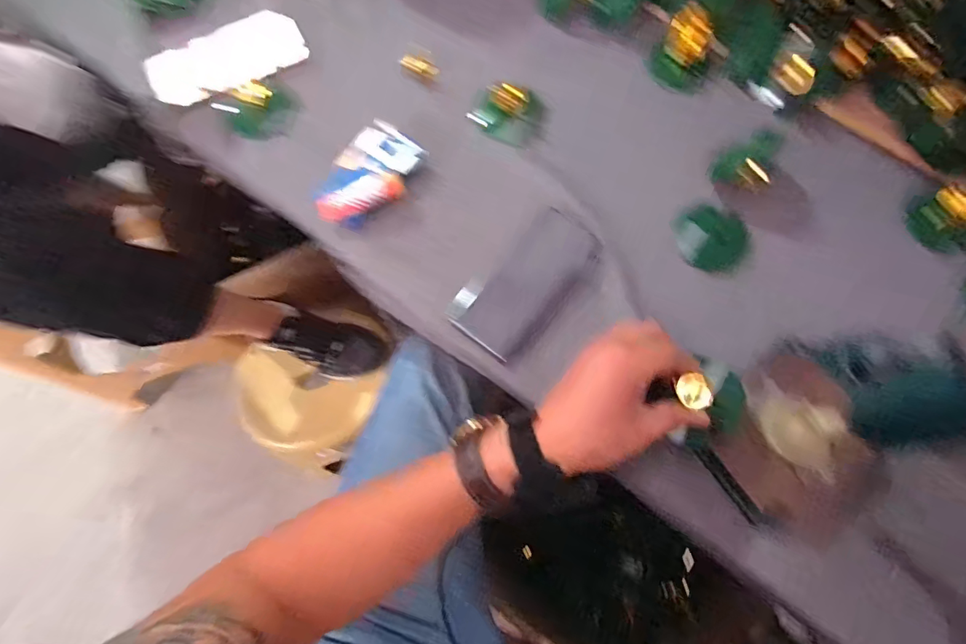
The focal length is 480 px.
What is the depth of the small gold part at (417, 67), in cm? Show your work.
Endpoints: (402, 56), (436, 79)
Physical size ≈ 4.6 cm
Apparent size = sqrt((436 - 402)^2 + (79 - 56)^2) = 41 px
Depth = focal length * physical size / apparent size = 480 * 4.6 / 41 = 53.9 cm
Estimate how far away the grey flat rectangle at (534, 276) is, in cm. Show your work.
Endpoints: (585, 223), (469, 340)
Physical size ≈ 16.1 cm
Apparent size = sqrt((585 - 469)^2 + (340 - 223)^2) = 165 px
Depth = focal length * physical size / apparent size = 480 * 16.1 / 165 = 46.8 cm
